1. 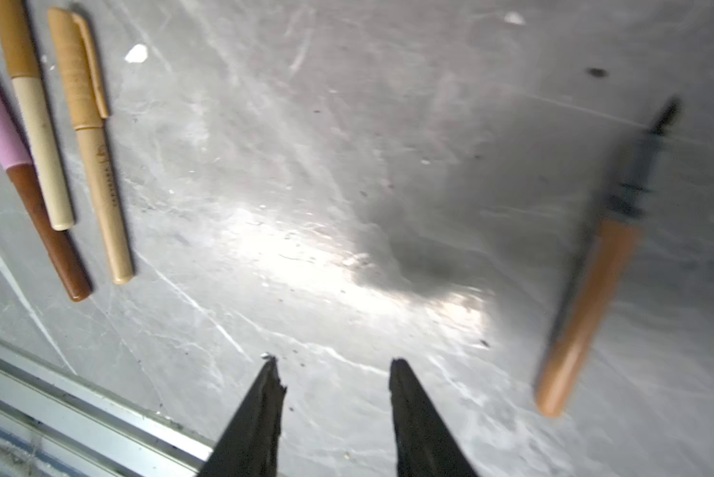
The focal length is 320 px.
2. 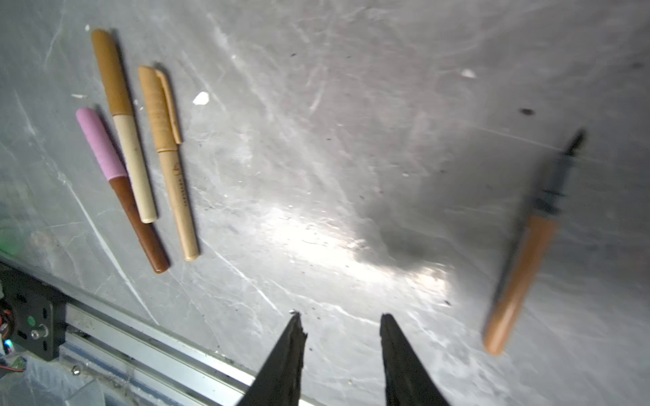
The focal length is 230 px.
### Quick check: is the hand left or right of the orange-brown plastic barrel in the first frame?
left

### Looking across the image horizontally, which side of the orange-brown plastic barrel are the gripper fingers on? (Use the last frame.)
left

